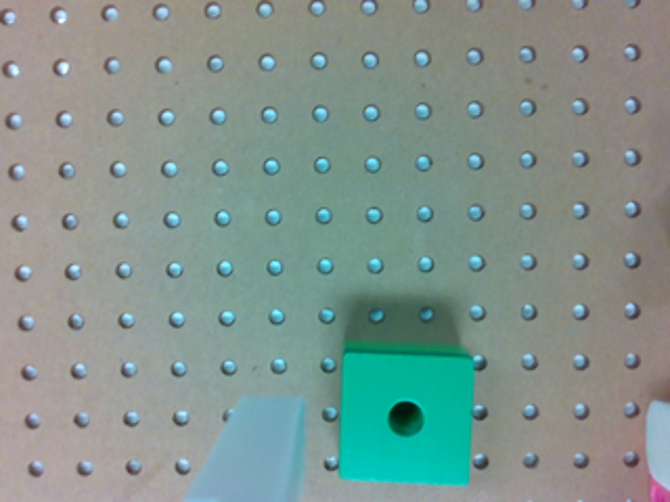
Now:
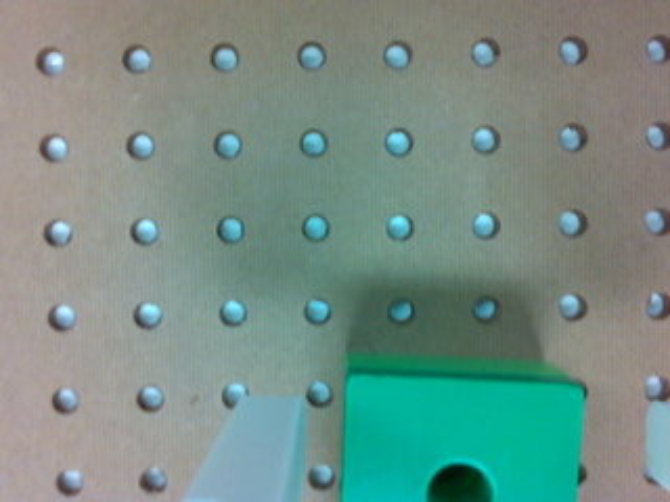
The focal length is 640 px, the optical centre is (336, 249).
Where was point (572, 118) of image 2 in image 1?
[476, 201]
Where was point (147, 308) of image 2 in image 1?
[226, 314]
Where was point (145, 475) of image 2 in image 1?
[225, 413]
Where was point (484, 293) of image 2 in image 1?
[425, 304]
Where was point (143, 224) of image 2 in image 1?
[223, 264]
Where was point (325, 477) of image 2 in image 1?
[332, 414]
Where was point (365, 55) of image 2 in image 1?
[354, 165]
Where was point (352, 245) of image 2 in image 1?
[347, 276]
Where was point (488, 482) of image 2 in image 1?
[422, 412]
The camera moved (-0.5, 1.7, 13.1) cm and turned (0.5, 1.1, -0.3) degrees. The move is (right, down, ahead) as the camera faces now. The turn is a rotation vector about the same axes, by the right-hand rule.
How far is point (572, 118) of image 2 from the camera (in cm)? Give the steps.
Match in image 1: (476, 201)
Lens distortion: small
Without the rotation = (476, 201) rotated by (-0.5, -1.1, 0.3) degrees = (463, 207)
Parallax in x = 463 - 572 = -109 px
Pixels from centre = 463 - 336 = 127 px
Depth = (focal length · move right - pixels from centre · move ahead) / parallax = (640 · (-0.5) - 127 · 13.1) / (-109) = (-320 - 1663.7) / (-109) = -1983.7 / (-109) = 18.2 cm
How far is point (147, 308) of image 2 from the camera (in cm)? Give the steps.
Match in image 1: (226, 314)
Lens distortion: small
Without the rotation = (226, 314) rotated by (-0.5, -1.1, 0.3) degrees = (213, 319)
Parallax in x = 213 - 147 = 66 px
Pixels from centre = 213 - 336 = -123 px
Depth = (focal length · move right - pixels from centre · move ahead) / parallax = (640 · (-0.5) - (-123) · 13.1) / 66 = (-320 - (-1611.3)) / 66 = 1291.3 / 66 = 19.6 cm
